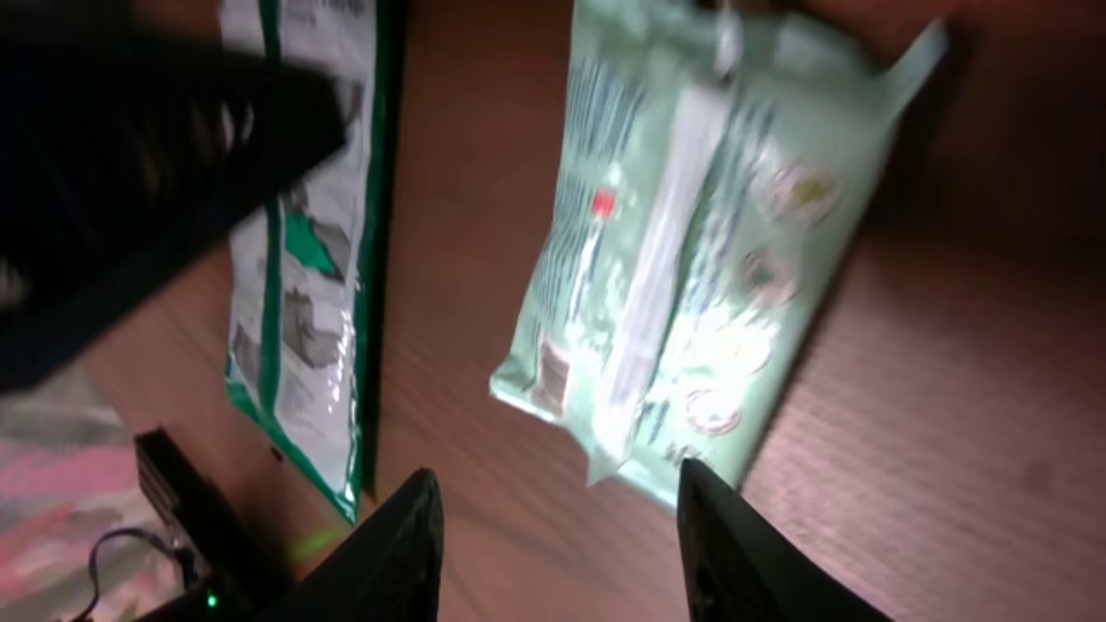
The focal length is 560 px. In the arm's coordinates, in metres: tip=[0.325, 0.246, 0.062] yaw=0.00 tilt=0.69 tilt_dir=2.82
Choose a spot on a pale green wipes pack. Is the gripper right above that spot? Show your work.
Pale green wipes pack: pixel (731, 118)
Spot straight below the gripper: (694, 408)
Error right in the picture ≈ 0.006 m
Error up in the picture ≈ 0.068 m
Picture right, in the arm's axes = (cos(yaw), sin(yaw)) = (cos(0.00), sin(0.00)) = (1.000, 0.000)
Picture up, in the arm's axes = (-sin(yaw), cos(yaw)) = (0.000, 1.000)
Move = error right × picture right + error up × picture up = 0.006 × (1.000, 0.000) + 0.068 × (0.000, 1.000) = (0.006, 0.068) m
Goal = tip + move = (0.325, 0.246) + (0.006, 0.068) = (0.331, 0.314) m
Distance to move = √(0.006² + 0.068²) = 0.068 m
Lined up (within 0.02 m)? 0.068 ≥ 0.02, so no
